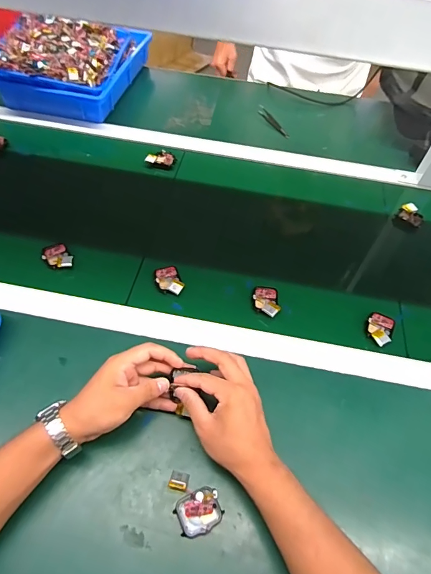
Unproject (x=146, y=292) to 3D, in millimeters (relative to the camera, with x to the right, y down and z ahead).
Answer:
(-103, 8, 564)

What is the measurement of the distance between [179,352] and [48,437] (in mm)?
161

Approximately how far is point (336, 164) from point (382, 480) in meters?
0.62

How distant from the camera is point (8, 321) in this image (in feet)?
1.65

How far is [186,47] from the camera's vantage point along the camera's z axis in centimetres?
218.9

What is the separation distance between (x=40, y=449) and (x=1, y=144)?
603 mm

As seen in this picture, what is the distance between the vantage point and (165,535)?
38.8 centimetres

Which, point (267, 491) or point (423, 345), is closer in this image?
point (267, 491)

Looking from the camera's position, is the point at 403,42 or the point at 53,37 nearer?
the point at 403,42

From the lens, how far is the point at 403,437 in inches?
18.12

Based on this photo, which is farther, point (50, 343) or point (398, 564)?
point (50, 343)

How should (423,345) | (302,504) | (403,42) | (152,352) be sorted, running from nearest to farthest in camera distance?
1. (403,42)
2. (302,504)
3. (152,352)
4. (423,345)

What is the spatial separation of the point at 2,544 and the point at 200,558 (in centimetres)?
19.3

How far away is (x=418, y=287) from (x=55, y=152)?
87.4 centimetres

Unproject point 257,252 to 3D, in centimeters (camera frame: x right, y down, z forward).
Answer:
(14.6, -12.0, 131.1)

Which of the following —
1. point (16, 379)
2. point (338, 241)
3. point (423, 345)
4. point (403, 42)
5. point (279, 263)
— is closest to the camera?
point (403, 42)

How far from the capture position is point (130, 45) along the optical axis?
89.1 centimetres

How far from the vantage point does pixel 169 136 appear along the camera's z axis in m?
0.82

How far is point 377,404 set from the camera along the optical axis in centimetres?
47.9

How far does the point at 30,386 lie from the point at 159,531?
0.24m

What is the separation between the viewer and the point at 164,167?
73.6 centimetres

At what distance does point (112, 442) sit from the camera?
1.425 feet

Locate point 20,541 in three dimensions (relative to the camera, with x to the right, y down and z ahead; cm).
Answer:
(-19.1, 25.0, 37.1)
